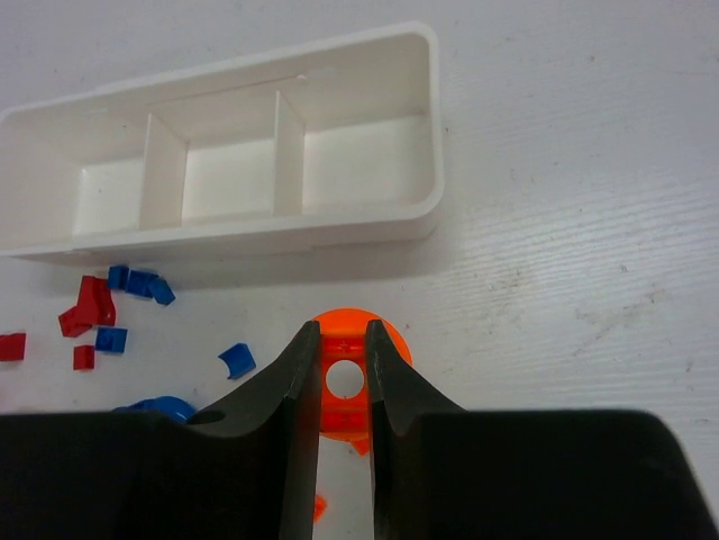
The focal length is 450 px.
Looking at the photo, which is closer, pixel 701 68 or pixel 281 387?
pixel 281 387

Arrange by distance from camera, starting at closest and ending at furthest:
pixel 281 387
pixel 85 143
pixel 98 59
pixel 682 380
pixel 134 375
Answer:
pixel 281 387 < pixel 682 380 < pixel 134 375 < pixel 85 143 < pixel 98 59

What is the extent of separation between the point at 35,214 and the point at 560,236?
331 mm

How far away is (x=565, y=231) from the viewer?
231mm

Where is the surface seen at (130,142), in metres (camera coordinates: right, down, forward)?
(-0.160, -0.091, 0.306)

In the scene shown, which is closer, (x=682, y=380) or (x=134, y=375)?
(x=682, y=380)

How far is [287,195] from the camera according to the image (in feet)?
0.815

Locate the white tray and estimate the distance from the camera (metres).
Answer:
(258,231), 0.208 metres

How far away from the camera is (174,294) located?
28.8cm

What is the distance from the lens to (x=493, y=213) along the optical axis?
24.3 cm

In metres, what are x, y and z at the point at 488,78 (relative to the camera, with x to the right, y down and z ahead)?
(0.074, -0.114, 0.259)

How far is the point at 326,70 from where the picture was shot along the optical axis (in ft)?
0.764

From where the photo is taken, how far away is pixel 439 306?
0.790ft

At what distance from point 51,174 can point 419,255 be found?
264 millimetres

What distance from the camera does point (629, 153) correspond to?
230 millimetres

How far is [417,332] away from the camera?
241 millimetres

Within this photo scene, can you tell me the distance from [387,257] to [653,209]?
138mm

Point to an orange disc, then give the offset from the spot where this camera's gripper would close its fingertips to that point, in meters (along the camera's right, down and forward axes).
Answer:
(336, 344), offset (-0.003, 0.005, -0.001)

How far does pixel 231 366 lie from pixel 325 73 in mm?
173
